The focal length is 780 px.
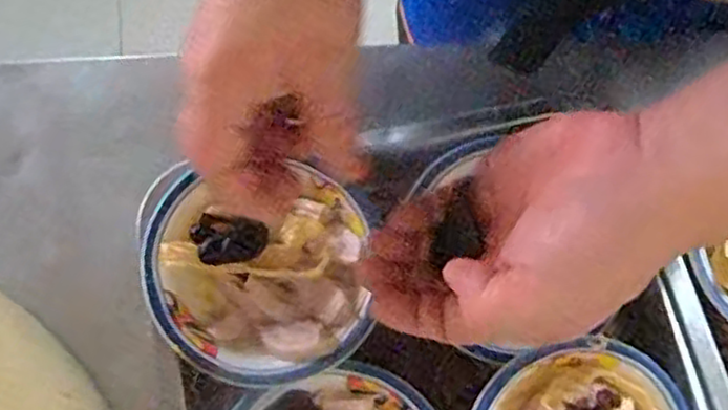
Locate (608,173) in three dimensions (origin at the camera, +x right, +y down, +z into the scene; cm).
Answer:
(9.8, -1.3, 31.3)

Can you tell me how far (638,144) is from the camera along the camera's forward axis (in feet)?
1.018

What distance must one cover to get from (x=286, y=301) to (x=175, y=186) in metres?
0.087

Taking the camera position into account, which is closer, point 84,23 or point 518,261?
point 518,261

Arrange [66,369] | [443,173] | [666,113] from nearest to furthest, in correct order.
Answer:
1. [666,113]
2. [66,369]
3. [443,173]

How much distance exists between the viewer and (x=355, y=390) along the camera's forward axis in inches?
16.53

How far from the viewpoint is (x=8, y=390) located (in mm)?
391

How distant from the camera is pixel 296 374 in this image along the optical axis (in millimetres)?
406

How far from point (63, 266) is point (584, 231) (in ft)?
1.024

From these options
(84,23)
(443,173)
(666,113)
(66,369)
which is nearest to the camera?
(666,113)

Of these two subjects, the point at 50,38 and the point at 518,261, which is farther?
the point at 50,38

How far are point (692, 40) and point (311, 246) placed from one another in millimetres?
269

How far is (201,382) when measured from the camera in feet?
1.356

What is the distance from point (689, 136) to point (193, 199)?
0.250 m

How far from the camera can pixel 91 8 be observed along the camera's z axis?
1.473 meters

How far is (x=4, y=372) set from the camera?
1.293 feet

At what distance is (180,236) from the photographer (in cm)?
41.6

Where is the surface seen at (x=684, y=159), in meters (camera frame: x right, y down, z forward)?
(0.122, -0.017, 0.297)

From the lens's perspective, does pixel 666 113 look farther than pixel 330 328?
No

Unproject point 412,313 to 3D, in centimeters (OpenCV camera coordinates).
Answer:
(2.3, 5.2, 37.4)

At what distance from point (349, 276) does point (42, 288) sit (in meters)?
0.183

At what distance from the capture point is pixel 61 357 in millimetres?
402

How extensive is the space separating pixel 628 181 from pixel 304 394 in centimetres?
20.9
